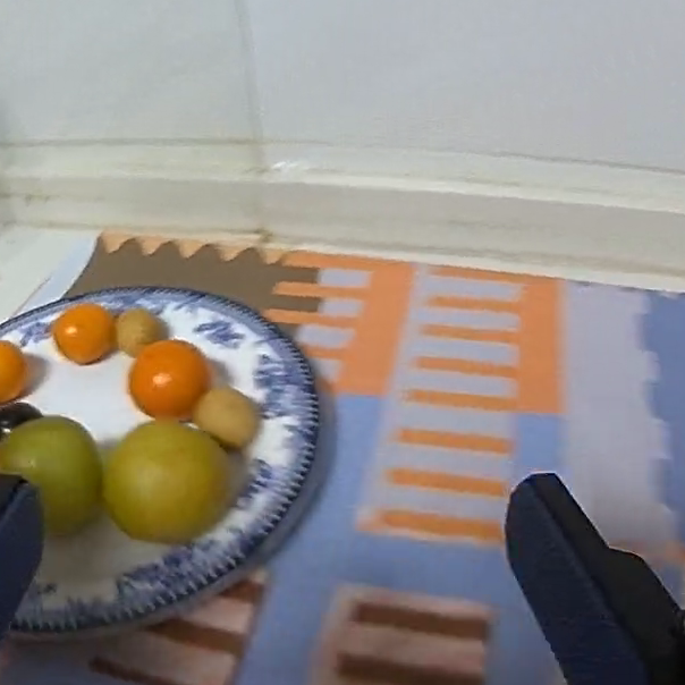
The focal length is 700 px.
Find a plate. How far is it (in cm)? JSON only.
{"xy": [96, 577], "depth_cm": 25.0}
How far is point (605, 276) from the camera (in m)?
0.384
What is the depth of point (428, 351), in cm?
35.2
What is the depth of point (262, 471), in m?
0.287
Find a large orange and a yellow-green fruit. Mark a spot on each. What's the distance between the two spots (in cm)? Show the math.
Large orange: pixel (166, 383), depth ≈ 30.7 cm
Yellow-green fruit: pixel (166, 475), depth ≈ 24.9 cm
Offset in the image plane ≈ 2.8 cm
Depth offset = 30.7 - 24.9 = 5.8 cm
Total distance = √(offset in the image plane² + depth offset²) = √(2.8² + 5.8²) = 6.4 cm
